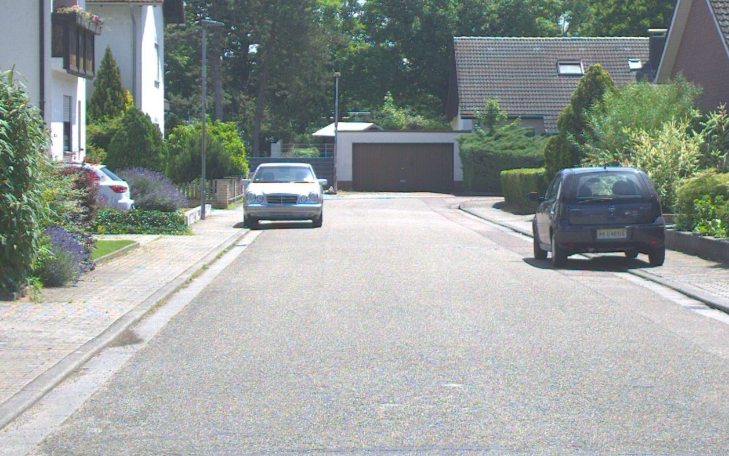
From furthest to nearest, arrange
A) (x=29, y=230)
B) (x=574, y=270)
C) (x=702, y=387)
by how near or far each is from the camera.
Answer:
(x=574, y=270) > (x=29, y=230) > (x=702, y=387)

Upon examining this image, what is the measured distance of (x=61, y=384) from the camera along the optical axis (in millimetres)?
13407

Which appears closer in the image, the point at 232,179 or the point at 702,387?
the point at 702,387

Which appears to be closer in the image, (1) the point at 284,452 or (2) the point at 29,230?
(1) the point at 284,452

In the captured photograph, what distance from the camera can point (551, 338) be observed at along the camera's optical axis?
1655cm

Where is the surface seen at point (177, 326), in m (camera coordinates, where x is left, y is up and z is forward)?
(1.73, -0.90, 18.35)

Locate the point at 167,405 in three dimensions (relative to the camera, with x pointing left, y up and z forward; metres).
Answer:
(1.24, -1.11, 12.54)

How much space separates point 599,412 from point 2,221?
33.2 ft

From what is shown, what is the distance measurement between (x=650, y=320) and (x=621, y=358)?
378cm

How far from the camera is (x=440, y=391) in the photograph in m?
13.0

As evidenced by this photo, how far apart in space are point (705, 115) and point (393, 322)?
25.8 meters

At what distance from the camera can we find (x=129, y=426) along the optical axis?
11614mm

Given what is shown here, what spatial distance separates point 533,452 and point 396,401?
7.92 feet

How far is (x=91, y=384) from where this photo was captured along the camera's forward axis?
1388cm

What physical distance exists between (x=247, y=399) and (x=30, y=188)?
8794 millimetres

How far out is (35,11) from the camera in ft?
144

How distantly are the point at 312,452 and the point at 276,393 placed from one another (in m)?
2.72

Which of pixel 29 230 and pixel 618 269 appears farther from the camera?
pixel 618 269

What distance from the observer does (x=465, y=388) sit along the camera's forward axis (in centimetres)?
1323

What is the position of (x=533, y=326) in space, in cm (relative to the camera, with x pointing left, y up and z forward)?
(-151, -87, 1779)

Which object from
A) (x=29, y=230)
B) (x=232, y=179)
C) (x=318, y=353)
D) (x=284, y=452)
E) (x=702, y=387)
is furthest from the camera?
(x=232, y=179)

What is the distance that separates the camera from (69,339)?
54.6ft

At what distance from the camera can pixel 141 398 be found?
12.9m
